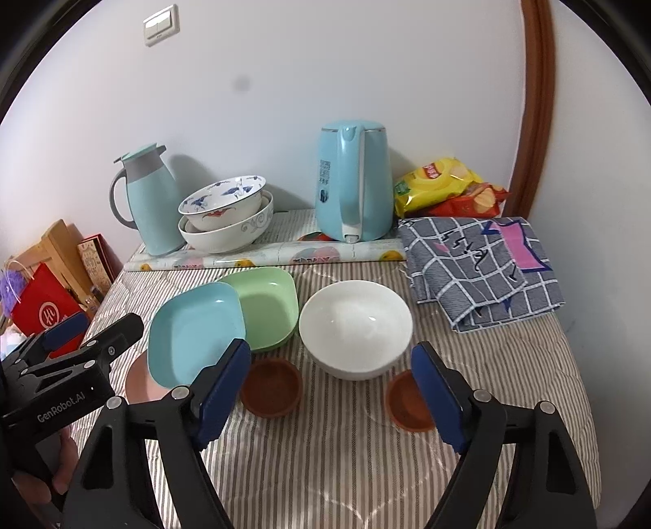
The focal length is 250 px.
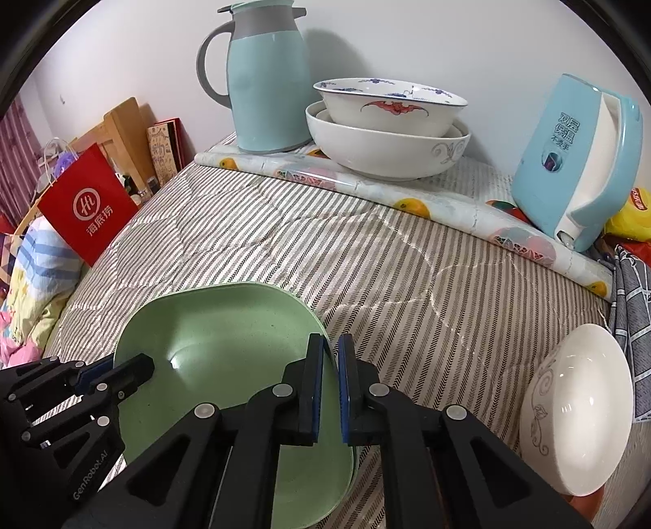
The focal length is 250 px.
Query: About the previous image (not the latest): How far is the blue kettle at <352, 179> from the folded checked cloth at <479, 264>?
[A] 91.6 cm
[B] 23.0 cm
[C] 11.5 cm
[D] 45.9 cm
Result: B
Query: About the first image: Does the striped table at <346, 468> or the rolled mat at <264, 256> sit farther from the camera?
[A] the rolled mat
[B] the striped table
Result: A
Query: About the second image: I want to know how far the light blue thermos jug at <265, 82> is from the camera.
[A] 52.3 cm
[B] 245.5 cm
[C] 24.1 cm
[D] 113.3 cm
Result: C
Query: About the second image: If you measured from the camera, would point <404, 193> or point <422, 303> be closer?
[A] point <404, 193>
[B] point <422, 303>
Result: B
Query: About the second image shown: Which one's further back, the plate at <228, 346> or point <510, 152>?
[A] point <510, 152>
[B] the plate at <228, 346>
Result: A
